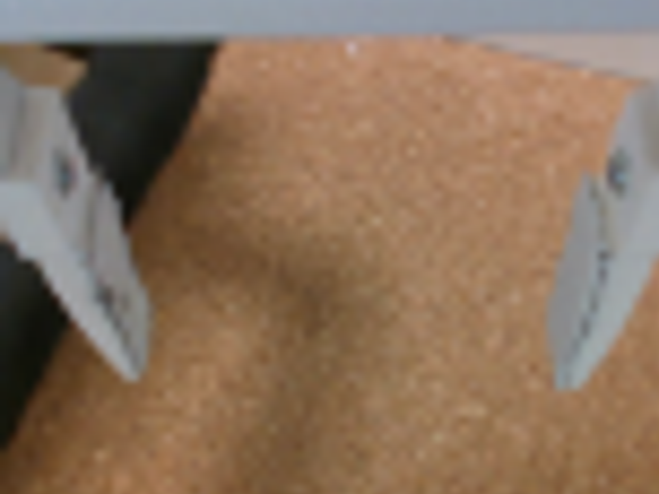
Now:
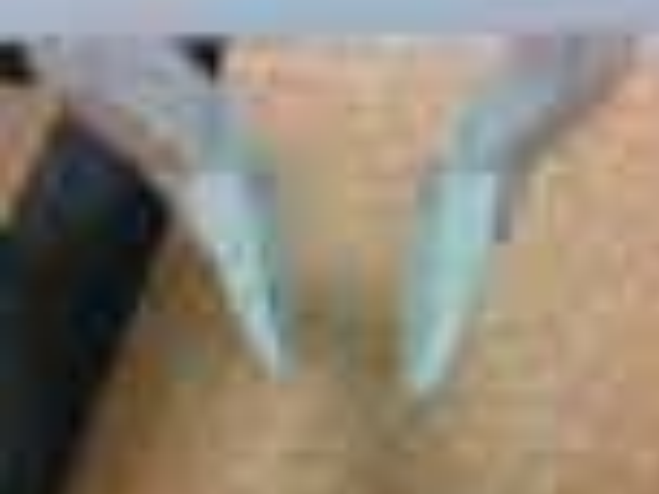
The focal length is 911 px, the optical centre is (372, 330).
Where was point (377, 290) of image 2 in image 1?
[321, 249]
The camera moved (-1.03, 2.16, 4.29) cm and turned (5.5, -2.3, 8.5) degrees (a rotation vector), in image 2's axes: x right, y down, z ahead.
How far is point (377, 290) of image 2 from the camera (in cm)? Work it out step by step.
Same point in image 1: (321, 249)
Lens distortion: small
Corrected for the turn = (321, 249) rotated by (-5.5, 2.3, -8.5) degrees = (353, 342)
Parallax in y = 342 - 290 = 52 px
Pixels from centre = 342 - 330 = 12 px
Depth = (focal length * move down - pixels from centre * move ahead) / parallax = (911 * 2.16 - 12 * 4.29) / 52 = (1967.76 - 51.48) / 52 = 1916.28 / 52 = 36.9 cm
